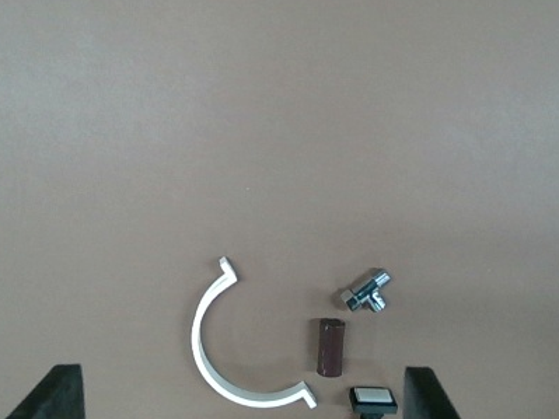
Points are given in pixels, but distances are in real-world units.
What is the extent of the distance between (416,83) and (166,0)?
0.297 metres

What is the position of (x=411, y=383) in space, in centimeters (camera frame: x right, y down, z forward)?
(3.5, 4.6, 14.4)

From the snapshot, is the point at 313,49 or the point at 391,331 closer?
the point at 313,49

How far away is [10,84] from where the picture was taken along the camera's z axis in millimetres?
591

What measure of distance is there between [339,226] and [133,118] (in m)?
0.263

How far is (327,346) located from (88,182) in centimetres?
32.6

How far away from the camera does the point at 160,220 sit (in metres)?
0.616

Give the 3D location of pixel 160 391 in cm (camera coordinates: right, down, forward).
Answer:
(-13.9, 21.2, 63.6)

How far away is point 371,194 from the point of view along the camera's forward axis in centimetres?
62.8

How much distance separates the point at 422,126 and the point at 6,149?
47.0 centimetres

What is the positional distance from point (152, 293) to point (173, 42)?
284mm

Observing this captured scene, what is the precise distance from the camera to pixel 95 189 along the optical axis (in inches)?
23.94

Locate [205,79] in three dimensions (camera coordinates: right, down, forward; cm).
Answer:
(-8.3, -14.6, 60.3)

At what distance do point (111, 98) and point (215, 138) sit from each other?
0.402 ft

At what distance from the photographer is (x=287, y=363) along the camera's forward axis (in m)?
0.642

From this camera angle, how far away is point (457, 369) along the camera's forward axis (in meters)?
0.656

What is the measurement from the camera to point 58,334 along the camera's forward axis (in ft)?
2.041

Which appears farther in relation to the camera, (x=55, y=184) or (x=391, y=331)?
(x=391, y=331)

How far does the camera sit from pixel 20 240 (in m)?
0.609

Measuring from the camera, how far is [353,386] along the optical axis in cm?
64.9
